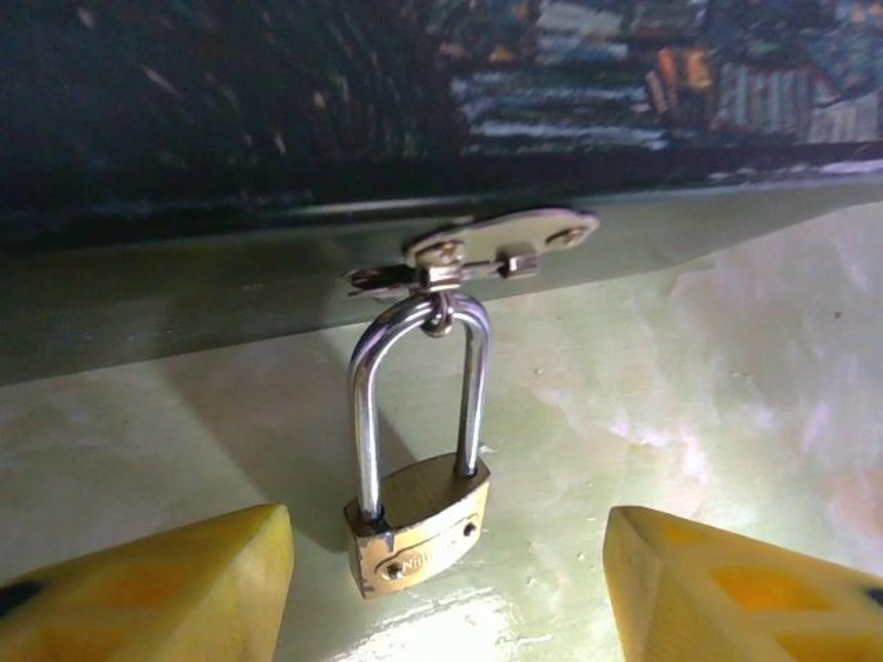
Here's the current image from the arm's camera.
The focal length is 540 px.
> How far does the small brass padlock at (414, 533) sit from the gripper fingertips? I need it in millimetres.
13 millimetres
